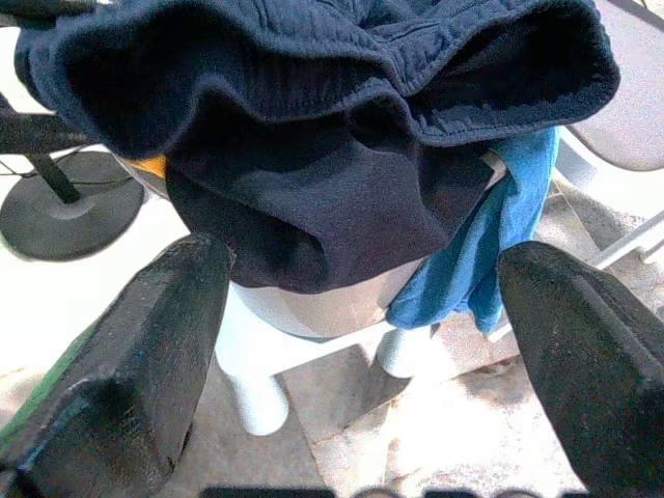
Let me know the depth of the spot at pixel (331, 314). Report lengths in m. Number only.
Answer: 0.405
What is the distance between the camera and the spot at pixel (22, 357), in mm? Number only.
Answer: 758
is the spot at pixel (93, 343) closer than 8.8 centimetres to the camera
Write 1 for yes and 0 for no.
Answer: 1
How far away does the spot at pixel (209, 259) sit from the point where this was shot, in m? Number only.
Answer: 0.089
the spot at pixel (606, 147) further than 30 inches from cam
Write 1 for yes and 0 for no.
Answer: 0
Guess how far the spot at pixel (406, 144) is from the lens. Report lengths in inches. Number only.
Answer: 6.9
